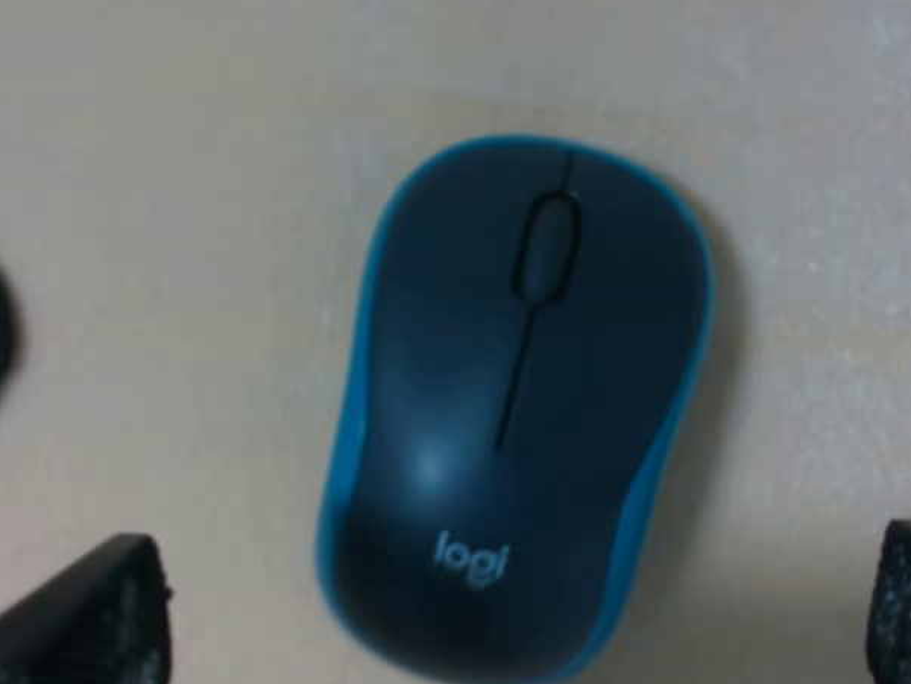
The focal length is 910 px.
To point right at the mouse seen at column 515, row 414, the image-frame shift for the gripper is up.
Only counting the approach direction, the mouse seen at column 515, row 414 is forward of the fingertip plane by 3 cm.
